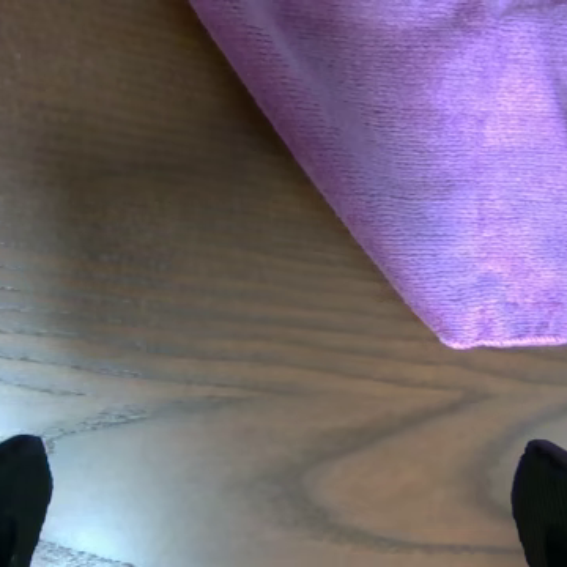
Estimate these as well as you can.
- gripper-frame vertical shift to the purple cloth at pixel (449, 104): up by 2in
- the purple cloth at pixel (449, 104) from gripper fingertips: 6in
